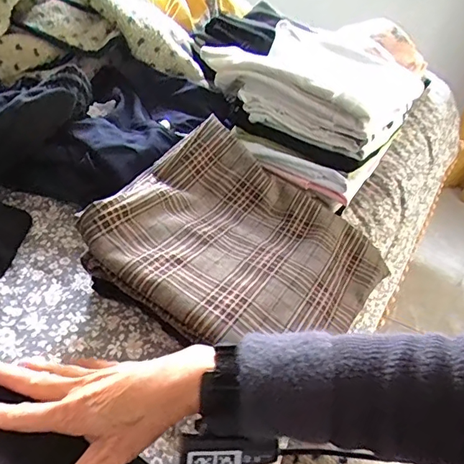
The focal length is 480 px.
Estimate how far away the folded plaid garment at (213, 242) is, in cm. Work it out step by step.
Endpoints: (144, 171), (348, 331)
Real span ≈ 29.1 cm
Span in the image = √((348 − 144)² + (331 − 171)²) = 259 px
Depth = focal length × real span / span in the image = 480 × 29.1 / 259 = 53.9 cm
